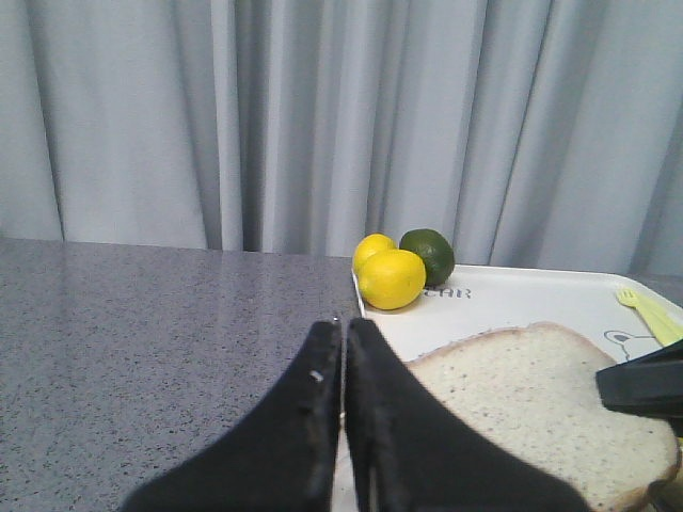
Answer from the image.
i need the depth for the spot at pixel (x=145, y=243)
approximately 73.0 cm
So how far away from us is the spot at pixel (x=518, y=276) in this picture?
approximately 70.0 cm
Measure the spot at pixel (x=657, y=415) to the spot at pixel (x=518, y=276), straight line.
approximately 46.1 cm
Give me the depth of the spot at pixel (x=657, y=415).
approximately 24.8 cm
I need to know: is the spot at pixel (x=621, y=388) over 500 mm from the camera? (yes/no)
no
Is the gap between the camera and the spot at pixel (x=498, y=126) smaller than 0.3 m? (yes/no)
no
